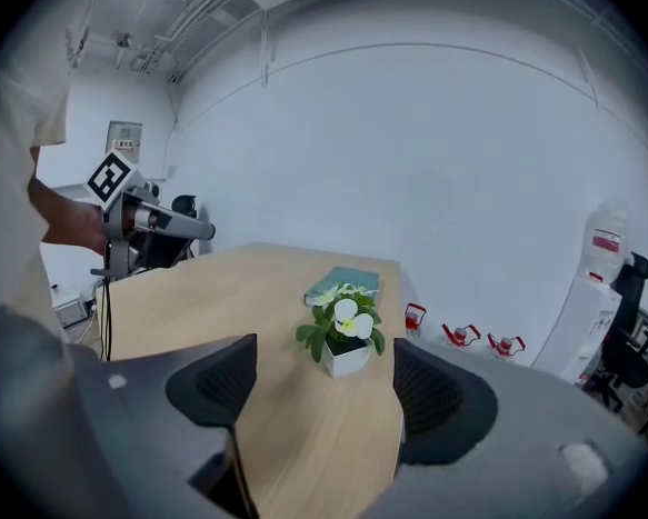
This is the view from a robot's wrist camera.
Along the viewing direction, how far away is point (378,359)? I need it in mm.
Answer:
265
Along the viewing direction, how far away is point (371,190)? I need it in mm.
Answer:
842
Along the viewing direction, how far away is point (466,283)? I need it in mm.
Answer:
752
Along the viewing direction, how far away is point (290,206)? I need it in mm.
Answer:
1054
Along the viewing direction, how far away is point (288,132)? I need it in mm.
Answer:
930
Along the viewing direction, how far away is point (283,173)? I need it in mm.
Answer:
1015
